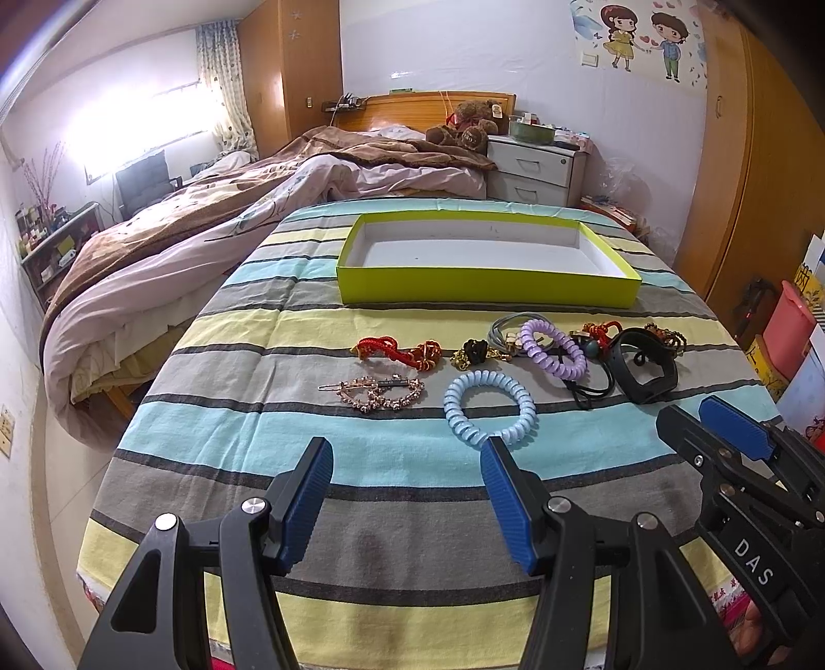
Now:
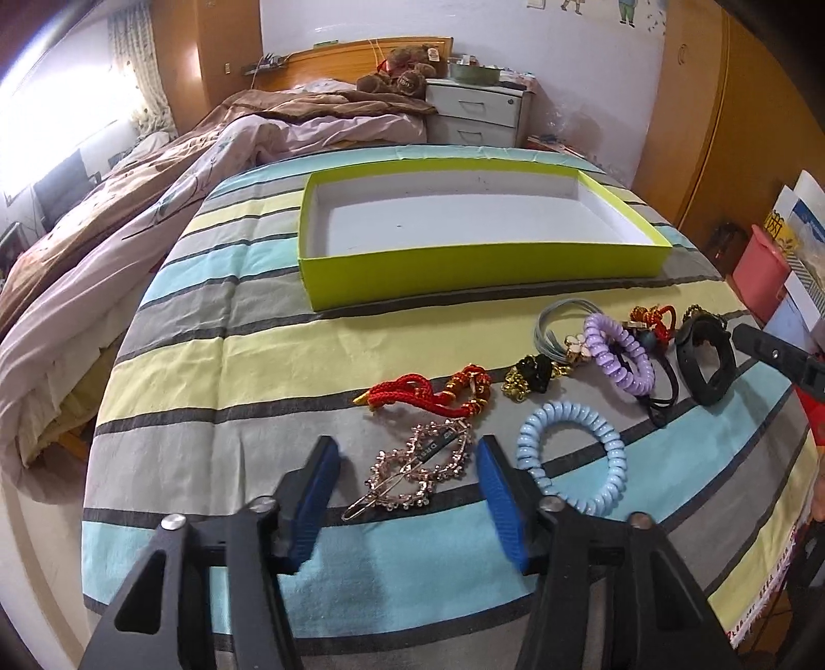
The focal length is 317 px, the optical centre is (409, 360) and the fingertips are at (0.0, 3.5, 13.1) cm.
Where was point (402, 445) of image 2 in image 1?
[369, 377]
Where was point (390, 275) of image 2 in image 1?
[394, 284]
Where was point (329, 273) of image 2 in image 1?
[354, 278]
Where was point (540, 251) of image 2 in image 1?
[509, 276]
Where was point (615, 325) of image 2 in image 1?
[557, 331]
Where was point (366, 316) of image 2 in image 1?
[375, 310]
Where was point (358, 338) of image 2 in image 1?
[365, 320]
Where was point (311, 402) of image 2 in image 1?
[325, 351]
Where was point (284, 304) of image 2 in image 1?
[324, 297]
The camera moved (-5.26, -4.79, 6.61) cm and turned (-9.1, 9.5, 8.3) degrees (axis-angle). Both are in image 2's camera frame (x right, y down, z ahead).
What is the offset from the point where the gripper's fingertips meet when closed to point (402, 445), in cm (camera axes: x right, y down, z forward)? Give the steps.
Same point in image 1: (369, 377)
Lens distortion: small
With the camera's turn undone = (369, 377) rotated by (9.1, -9.5, -8.3) degrees = (313, 336)
Disparity in y = 336 - 445 = -109 px
Pixels from centre = 336 - 360 = -24 px
Depth = (focal length * move down - pixels from centre * move ahead) / disparity = (317 * (-4.79) - (-24) * 6.61) / (-109) = (-1518.43 - (-158.64)) / (-109) = -1359.79 / (-109) = 12.5 cm
Right of the camera = (x - centre x) * depth / focal length = (402 - 409) * 12.5 / 317 = -0.3 cm
Down from the camera = (y - centre y) * depth / focal length = (445 - 360) * 12.5 / 317 = 3.4 cm
Offset = (right, down, depth) - fingertips = (-0.3, 3.4, 12.5) - (0.0, 3.5, 13.1) = (-0.3, -0.1, -0.6) cm
If I closed now, would that point be between the fingertips? yes
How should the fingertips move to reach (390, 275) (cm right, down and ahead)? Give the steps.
Same point in image 1: (394, 284)
Lens distortion: small
With the camera's turn undone = (394, 284) rotated by (9.1, -9.5, -8.3) degrees = (323, 233)
Disparity in x = 323 - 390 = -67 px
Pixels from centre = 323 - 409 = -86 px
Depth = (focal length * move right - pixels from centre * move ahead) / disparity = (317 * (-5.26) - (-86) * 6.61) / (-67) = (-1667.42 - (-568.46)) / (-67) = -1098.96 / (-67) = 16.4 cm
Right of the camera = (x - centre x) * depth / focal length = (390 - 409) * 16.4 / 317 = -1.0 cm
Down from the camera = (y - centre y) * depth / focal length = (275 - 360) * 16.4 / 317 = -4.4 cm
Offset = (right, down, depth) - fingertips = (-1.0, -4.4, 16.4) - (0.0, 3.5, 13.1) = (-1.0, -7.9, 3.3) cm
If I closed now, would that point be between the fingertips? no
